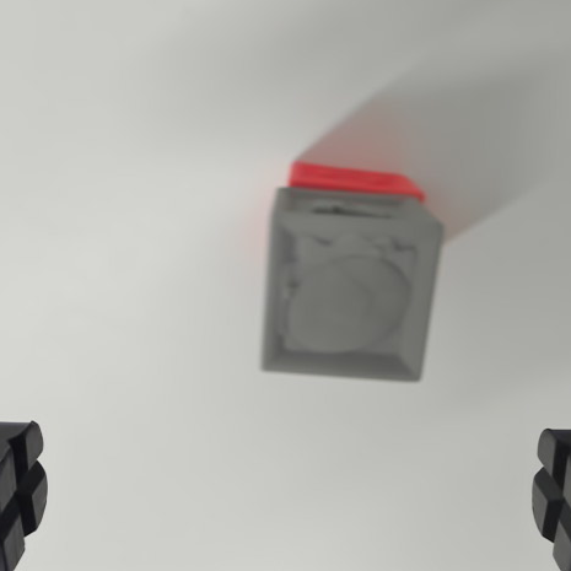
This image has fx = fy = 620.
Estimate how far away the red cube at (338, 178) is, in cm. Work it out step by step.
Real span: about 5.5 cm
Endpoints: (290, 173), (419, 188)
Span in pixels = sqrt((419 - 290)^2 + (188 - 173)^2) = 130 px
Depth = focal length * real span / span in pixels = 620 * 5.5 / 130 = 26.2 cm
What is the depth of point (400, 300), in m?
0.198
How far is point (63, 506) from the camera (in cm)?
34.4
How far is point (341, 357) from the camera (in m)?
0.204
